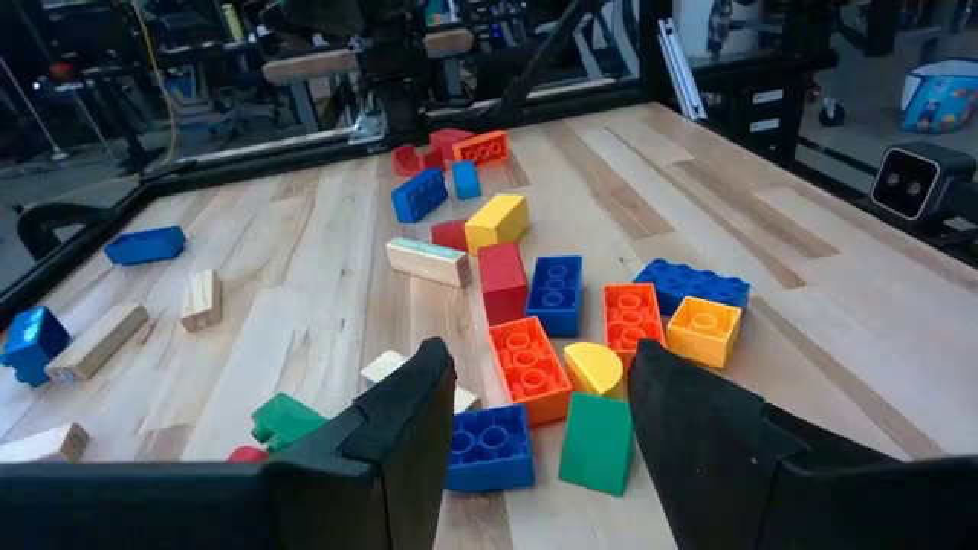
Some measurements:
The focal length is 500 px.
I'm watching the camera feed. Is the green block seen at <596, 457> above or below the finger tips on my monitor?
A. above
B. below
B
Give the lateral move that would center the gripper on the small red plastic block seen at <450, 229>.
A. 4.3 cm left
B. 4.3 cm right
A
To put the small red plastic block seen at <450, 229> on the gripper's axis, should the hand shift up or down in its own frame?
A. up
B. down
B
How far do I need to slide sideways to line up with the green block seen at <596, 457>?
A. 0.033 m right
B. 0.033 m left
A
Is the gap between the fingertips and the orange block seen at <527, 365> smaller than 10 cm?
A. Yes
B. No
B
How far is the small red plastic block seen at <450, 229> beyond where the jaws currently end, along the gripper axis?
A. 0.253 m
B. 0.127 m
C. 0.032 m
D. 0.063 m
A
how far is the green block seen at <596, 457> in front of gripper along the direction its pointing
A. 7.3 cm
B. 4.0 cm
A
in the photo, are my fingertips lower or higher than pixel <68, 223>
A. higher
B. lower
B
